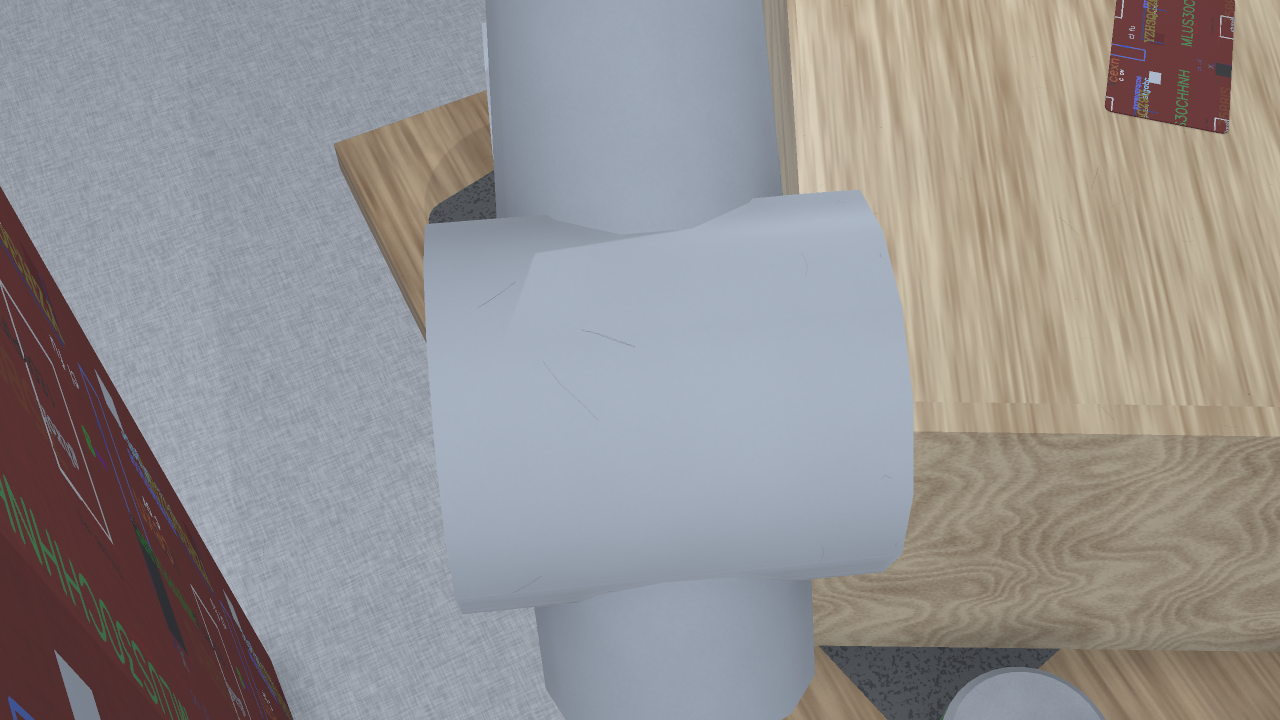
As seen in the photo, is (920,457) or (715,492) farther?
(920,457)

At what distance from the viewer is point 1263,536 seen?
632 mm

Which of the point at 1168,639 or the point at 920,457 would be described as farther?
the point at 1168,639

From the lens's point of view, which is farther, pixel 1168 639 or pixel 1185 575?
pixel 1168 639

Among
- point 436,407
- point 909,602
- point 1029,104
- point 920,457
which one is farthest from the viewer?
point 909,602

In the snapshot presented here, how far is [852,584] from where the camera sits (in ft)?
2.232

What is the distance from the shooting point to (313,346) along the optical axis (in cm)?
170.4

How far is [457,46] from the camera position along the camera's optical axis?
196.0 cm

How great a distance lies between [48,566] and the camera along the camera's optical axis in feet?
1.669

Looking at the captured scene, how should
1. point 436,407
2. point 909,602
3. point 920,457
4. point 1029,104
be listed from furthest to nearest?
1. point 909,602
2. point 1029,104
3. point 920,457
4. point 436,407

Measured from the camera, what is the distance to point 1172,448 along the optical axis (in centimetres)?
56.4

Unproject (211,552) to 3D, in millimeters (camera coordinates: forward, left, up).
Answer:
(1564, 463, -208)

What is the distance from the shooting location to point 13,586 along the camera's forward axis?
44.0 cm

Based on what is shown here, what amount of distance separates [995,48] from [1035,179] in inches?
3.01

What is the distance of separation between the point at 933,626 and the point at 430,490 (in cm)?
96.1

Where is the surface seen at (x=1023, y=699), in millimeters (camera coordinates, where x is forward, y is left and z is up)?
(699, -185, -164)

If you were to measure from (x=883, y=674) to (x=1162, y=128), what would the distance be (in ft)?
0.989

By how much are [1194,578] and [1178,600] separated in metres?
0.026

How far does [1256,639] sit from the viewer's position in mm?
736

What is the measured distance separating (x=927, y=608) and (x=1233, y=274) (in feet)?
0.712

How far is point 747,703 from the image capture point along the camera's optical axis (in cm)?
30.7

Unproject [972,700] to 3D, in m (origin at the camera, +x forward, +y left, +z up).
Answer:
(0.698, -0.160, -0.164)

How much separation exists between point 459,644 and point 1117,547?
98.2 cm
